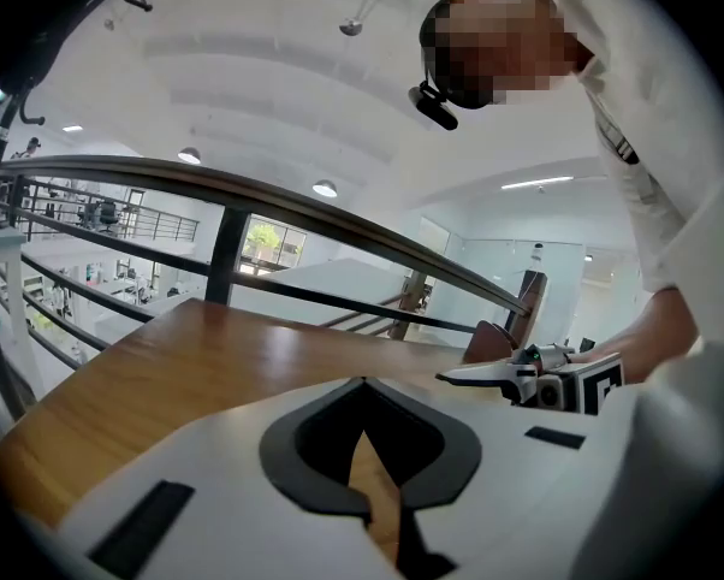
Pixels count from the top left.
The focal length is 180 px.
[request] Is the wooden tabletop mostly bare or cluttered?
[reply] Mostly bare
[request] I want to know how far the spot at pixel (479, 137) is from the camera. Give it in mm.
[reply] I'd say 1512 mm.
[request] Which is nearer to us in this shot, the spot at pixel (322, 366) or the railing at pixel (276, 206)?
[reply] The spot at pixel (322, 366) sits closer.
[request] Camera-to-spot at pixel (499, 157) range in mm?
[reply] About 1293 mm.
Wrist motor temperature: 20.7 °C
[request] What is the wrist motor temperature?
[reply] 20.7 °C
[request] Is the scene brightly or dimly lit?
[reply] Brightly lit
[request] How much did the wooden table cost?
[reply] I can't tell the table's price from a photo.
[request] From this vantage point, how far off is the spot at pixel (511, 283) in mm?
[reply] Looks like 2777 mm.
